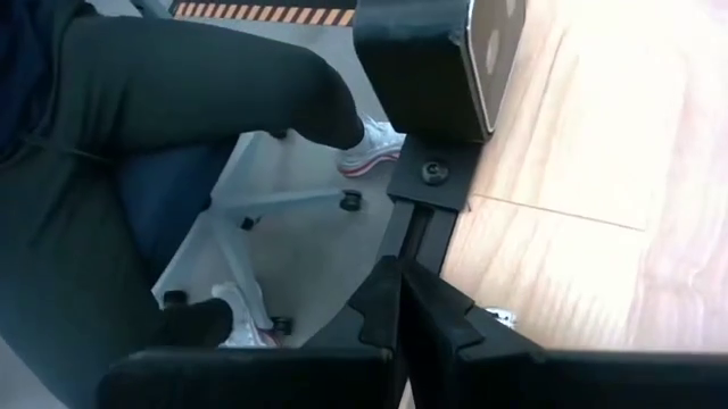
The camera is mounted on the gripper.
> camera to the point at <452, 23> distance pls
3.0in.
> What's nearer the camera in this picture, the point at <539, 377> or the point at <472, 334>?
The point at <539, 377>.
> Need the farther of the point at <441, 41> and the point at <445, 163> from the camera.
The point at <445, 163>.
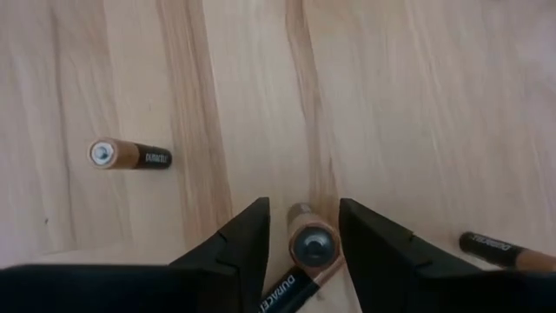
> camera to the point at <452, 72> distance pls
5.0in.
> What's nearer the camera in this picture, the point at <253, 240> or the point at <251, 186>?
The point at <253, 240>.
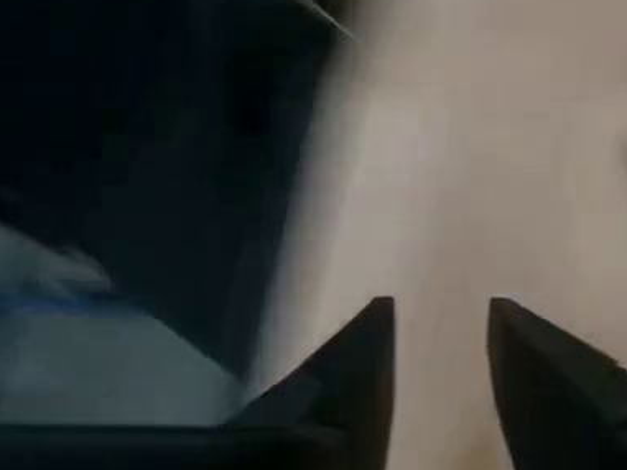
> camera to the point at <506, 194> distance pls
6.3in.
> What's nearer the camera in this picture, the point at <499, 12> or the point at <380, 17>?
The point at <499, 12>.
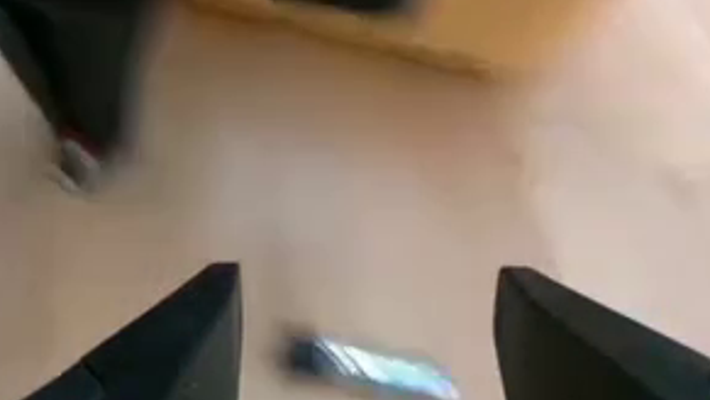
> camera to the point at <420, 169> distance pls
9.5in.
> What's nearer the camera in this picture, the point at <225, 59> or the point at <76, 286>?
The point at <76, 286>.
